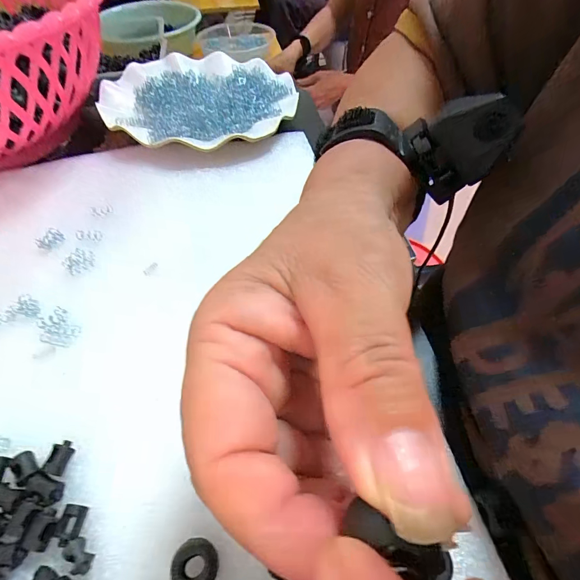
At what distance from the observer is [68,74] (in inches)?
11.43

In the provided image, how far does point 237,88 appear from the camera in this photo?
366mm

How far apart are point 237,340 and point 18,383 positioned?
169 millimetres

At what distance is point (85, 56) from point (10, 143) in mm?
94

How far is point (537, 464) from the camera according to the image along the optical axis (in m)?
0.13

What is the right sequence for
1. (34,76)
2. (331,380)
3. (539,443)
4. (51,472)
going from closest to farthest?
1. (331,380)
2. (539,443)
3. (51,472)
4. (34,76)

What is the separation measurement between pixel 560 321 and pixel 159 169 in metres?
0.29

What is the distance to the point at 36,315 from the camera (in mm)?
216

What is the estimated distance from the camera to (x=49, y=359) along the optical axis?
203mm

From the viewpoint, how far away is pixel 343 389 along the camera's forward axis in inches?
3.01

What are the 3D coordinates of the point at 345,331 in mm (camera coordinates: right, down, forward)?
(13, 10, 84)

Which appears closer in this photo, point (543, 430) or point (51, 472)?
point (543, 430)

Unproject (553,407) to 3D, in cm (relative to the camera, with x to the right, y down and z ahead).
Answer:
(10.2, 4.5, 14.0)

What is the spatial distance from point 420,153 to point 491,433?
0.13 meters

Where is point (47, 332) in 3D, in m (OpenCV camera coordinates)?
(-0.141, 0.025, 0.210)

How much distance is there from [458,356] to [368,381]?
131 mm

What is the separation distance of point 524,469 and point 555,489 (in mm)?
11

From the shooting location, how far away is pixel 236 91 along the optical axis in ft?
1.20

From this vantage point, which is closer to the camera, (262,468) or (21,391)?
(262,468)

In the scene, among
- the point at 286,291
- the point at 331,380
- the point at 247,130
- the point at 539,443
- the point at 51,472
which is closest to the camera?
the point at 331,380

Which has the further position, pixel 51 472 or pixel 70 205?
pixel 70 205

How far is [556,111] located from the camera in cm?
16.3

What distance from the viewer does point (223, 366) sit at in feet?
0.29
